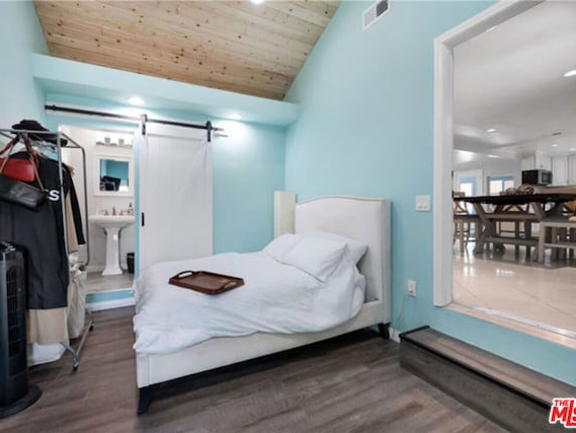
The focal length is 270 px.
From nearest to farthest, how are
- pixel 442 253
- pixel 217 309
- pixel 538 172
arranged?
1. pixel 217 309
2. pixel 442 253
3. pixel 538 172

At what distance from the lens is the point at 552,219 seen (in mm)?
3635

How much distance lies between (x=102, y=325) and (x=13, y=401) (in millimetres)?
1175

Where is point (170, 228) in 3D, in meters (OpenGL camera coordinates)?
(-1.48, -0.15, -3.31)

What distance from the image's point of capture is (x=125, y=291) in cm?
317

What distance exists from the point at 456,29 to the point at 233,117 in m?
2.51

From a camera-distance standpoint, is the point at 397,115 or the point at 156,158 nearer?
the point at 397,115

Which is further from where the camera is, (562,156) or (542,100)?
(562,156)

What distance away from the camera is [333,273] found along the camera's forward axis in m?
2.20

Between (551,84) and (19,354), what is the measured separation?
251 inches

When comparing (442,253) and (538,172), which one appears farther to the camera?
(538,172)

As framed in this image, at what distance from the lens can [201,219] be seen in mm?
3516

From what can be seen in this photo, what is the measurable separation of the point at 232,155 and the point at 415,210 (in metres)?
2.47

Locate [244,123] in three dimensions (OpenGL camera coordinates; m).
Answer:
(-0.63, 1.32, -3.80)

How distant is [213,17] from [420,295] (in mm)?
3431

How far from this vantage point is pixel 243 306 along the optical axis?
1763 mm

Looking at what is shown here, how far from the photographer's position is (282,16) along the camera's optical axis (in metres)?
3.09

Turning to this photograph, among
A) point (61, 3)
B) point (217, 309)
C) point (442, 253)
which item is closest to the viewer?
point (217, 309)

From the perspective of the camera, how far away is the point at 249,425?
1.41 m

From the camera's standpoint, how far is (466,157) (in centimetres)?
834

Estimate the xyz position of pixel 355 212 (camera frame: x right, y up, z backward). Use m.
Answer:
(0.64, 0.04, -2.61)

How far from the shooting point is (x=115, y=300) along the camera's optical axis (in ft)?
10.2

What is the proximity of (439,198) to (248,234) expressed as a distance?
2.54 metres
